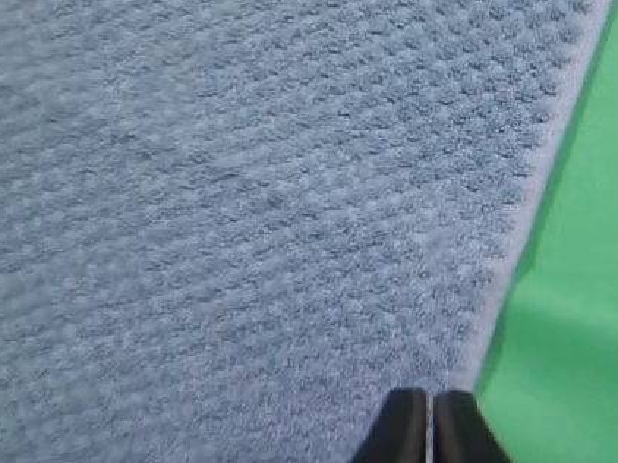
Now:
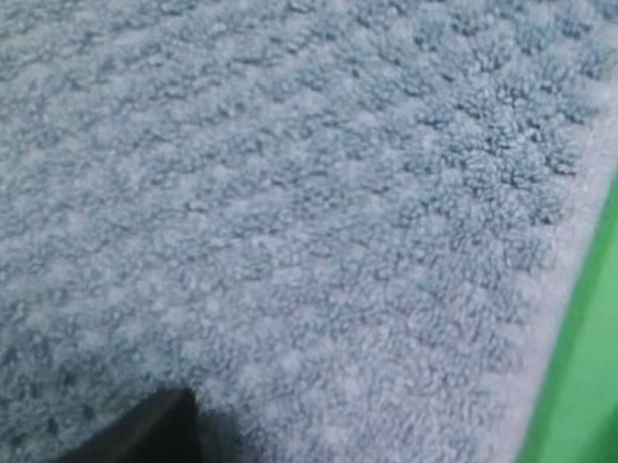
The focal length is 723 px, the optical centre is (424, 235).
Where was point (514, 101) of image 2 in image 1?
[524, 54]
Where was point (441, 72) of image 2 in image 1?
[483, 38]
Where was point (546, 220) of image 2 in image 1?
[541, 120]
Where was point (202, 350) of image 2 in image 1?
[344, 193]
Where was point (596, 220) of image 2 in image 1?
[569, 120]
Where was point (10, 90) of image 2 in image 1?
[237, 46]
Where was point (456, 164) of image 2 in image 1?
[490, 89]
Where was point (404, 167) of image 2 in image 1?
[461, 91]
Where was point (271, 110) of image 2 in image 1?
[386, 59]
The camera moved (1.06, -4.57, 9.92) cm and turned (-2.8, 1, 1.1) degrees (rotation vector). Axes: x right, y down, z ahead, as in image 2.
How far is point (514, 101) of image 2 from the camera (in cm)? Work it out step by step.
Match in image 1: (524, 54)
Lens distortion: small
Without the rotation = (524, 54) rotated by (2.8, -1, -1.1) degrees = (509, 15)
Parallax in y = 15 - 101 = -86 px
Pixels from centre = 15 - 235 = -220 px
Depth = (focal length * move down - pixels from centre * move ahead) / parallax = (723 * (-4.57) - (-220) * 9.92) / (-86) = (-3304.11 - (-2182.4)) / (-86) = -1121.71 / (-86) = 13.0 cm
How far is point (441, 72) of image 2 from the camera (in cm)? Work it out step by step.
Match in image 1: (483, 38)
Lens distortion: small
Without the rotation = (483, 38) rotated by (2.8, -1, -1.1) degrees = (467, -1)
Parallax in y = -1 - 72 = -73 px
Pixels from centre = -1 - 235 = -236 px
Depth = (focal length * move down - pixels from centre * move ahead) / parallax = (723 * (-4.57) - (-236) * 9.92) / (-73) = (-3304.11 - (-2341.12)) / (-73) = -962.99 / (-73) = 13.2 cm
